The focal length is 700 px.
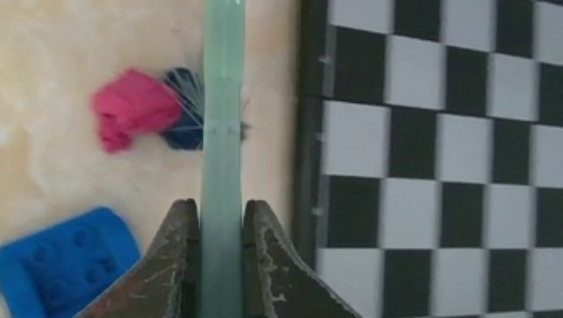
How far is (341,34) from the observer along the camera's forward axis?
13.51 inches

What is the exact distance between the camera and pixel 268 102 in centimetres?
34.6

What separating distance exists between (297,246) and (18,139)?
5.33 inches

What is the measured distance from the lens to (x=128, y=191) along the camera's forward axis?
31.0cm

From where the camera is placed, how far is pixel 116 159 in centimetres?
30.8

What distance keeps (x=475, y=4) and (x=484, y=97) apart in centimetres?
5.2

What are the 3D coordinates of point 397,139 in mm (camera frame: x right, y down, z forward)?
(59, -10, 360)

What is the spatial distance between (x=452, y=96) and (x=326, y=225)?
0.104m

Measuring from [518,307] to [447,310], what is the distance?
0.053 meters

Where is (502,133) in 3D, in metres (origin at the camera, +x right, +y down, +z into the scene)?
(0.123, -0.015, 0.397)

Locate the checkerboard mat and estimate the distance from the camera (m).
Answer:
(499, 57), 0.397 m

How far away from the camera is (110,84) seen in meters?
0.297

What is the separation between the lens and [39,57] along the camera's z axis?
290 mm

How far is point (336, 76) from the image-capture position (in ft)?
1.121

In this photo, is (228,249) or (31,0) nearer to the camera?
(228,249)

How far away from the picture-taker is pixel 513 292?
40.1cm

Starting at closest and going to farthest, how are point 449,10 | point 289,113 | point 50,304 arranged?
1. point 50,304
2. point 289,113
3. point 449,10

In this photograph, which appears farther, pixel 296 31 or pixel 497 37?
pixel 497 37
